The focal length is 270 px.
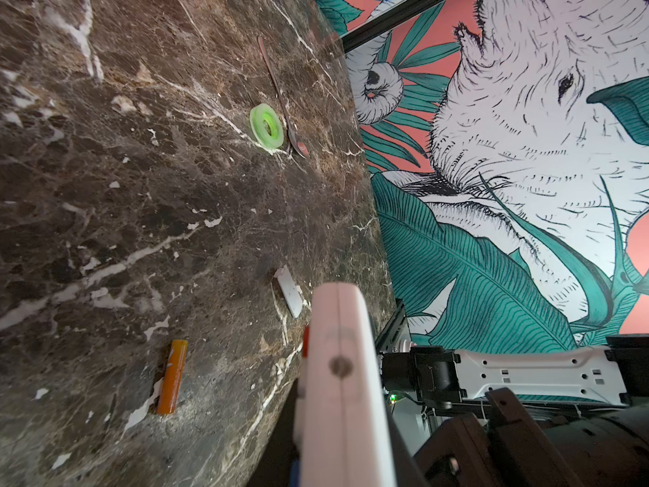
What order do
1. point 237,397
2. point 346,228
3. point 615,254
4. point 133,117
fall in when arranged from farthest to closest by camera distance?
point 615,254
point 346,228
point 237,397
point 133,117

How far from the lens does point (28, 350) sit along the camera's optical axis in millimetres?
142

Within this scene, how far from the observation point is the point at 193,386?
0.213 m

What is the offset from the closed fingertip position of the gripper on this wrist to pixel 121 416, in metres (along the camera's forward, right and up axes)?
(0.075, -0.124, -0.049)

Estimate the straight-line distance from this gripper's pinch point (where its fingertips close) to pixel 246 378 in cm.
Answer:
19.1

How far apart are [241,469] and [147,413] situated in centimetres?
10.2

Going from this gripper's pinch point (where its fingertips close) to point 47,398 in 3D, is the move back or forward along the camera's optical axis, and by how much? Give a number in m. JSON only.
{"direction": "forward", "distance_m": 0.050}

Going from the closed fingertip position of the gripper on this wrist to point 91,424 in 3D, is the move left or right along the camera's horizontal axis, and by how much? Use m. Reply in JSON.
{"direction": "left", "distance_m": 0.131}

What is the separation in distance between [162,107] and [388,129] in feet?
2.217

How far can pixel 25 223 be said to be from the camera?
148 mm

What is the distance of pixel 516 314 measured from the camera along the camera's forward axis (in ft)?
2.254

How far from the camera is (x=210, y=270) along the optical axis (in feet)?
0.797

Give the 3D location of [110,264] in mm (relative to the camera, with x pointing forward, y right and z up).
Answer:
(178, -136, -12)

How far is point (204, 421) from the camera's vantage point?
0.216 m

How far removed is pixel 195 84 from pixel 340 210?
1.030 ft

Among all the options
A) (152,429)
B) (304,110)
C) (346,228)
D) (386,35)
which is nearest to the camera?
(152,429)

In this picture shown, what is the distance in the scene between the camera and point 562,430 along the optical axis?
151mm

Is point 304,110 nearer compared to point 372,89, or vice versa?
point 304,110

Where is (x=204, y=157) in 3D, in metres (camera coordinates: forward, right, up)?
(0.258, -0.112, 0.076)

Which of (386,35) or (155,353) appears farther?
(386,35)

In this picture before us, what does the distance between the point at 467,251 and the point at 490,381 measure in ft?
1.261

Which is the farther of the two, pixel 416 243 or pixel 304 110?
pixel 416 243

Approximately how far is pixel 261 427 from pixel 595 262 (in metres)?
0.767

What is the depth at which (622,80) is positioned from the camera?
548 millimetres

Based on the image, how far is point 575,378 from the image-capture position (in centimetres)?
35.7

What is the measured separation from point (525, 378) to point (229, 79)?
53.6cm

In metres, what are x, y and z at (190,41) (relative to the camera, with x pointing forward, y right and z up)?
(0.266, -0.131, 0.186)
